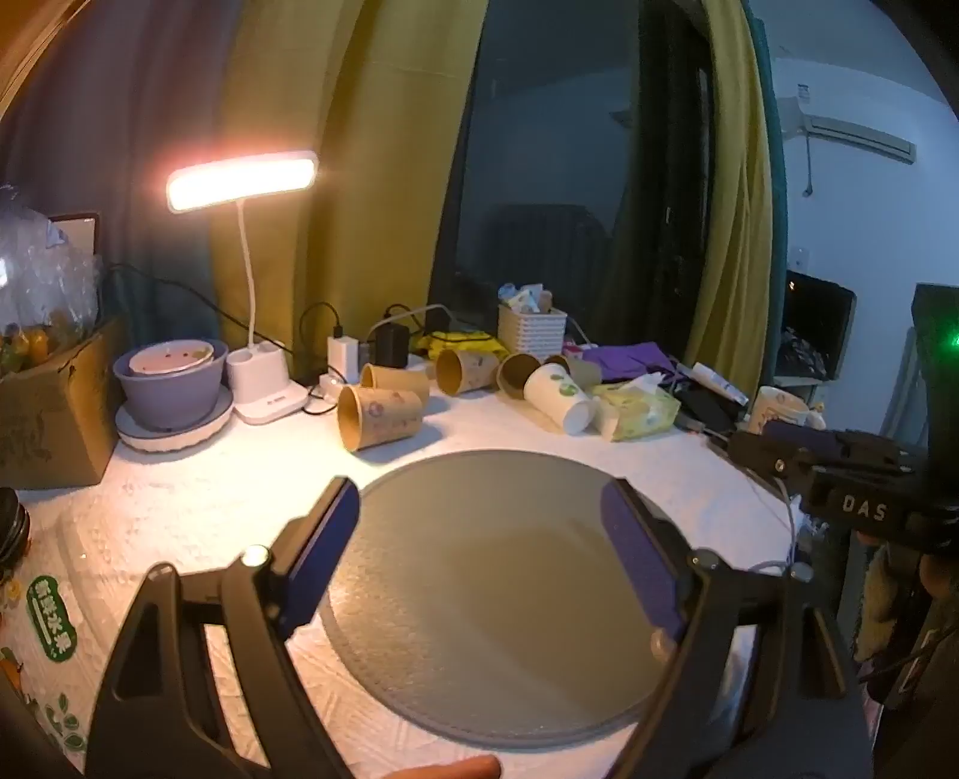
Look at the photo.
(1) Which side of the image would the white cup seen at (559,390) move toward on its way to the brown cup seen at (380,417), the left or the right?
Solution: left
(2) I'm curious, is the white cup seen at (559,390) wider than 40 mm?
Solution: yes
